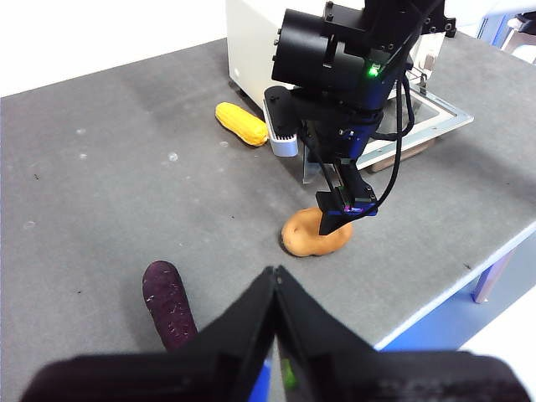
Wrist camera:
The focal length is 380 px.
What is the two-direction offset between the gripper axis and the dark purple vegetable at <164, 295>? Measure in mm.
Left 124 mm, down 177 mm
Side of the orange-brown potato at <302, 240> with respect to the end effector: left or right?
Right
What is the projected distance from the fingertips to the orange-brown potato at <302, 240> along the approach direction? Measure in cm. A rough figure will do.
About 33 cm
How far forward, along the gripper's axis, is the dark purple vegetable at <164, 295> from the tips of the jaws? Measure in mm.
About 257 mm
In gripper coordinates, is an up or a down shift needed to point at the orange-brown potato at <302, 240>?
Down
